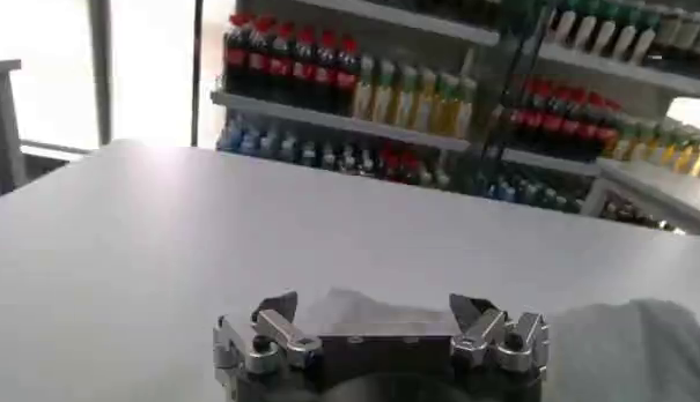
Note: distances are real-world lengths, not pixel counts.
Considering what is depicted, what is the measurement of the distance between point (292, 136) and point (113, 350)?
4.081 ft

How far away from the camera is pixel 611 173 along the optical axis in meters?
1.179

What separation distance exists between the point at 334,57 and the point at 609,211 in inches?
48.47

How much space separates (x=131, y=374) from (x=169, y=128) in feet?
6.291

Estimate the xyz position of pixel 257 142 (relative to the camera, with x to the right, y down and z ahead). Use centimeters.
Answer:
(-32.9, -20.7, 136.6)

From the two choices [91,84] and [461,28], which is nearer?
[461,28]

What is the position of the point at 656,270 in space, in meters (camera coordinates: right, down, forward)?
(0.411, 0.094, 0.503)

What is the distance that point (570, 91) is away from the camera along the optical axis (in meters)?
1.441

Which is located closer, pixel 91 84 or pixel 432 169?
pixel 432 169

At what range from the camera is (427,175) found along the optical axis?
55.79 inches

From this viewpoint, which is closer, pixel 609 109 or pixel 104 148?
pixel 104 148

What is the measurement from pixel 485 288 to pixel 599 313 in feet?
0.396

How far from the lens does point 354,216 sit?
0.469m

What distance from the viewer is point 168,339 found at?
0.248 metres

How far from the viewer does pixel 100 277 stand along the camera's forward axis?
0.941 ft

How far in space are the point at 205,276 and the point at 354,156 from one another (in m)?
1.174

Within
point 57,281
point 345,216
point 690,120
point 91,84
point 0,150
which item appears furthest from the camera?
point 91,84

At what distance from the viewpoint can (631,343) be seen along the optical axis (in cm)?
24.2

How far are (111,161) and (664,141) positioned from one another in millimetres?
1756

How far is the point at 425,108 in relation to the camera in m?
1.315

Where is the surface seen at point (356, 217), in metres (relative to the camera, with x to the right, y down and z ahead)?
(0.009, 0.021, 0.467)

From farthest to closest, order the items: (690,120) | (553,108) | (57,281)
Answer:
(690,120)
(553,108)
(57,281)

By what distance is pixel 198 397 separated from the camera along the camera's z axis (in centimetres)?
21.4
